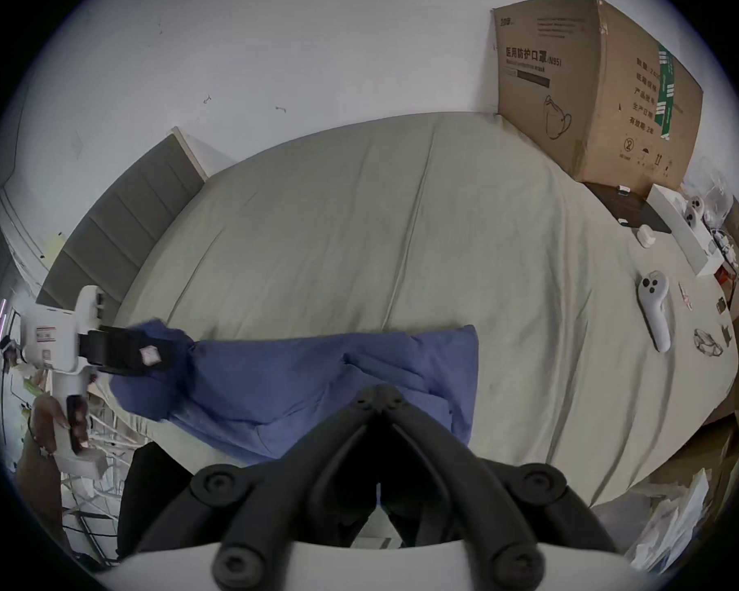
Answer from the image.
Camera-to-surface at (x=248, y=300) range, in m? roughly 0.354 metres
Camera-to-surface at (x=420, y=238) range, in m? roughly 0.341 metres
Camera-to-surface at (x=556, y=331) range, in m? roughly 0.218 metres
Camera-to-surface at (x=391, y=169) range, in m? roughly 0.480 metres
